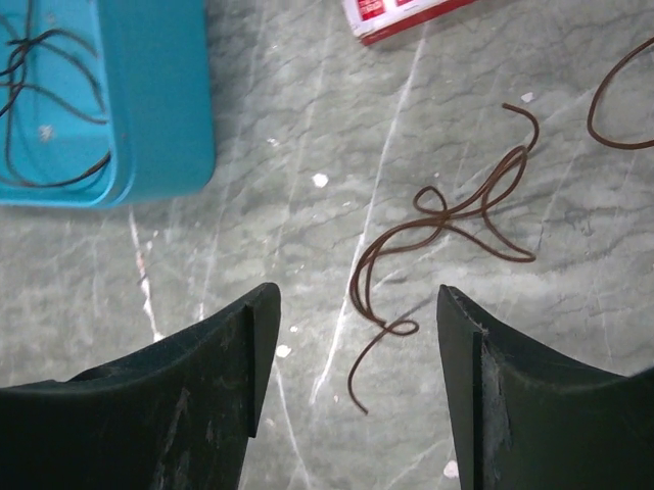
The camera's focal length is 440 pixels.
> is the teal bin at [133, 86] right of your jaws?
no
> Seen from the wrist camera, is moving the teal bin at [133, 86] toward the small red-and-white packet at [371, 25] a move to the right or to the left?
right
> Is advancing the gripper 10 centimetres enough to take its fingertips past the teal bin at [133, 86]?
yes
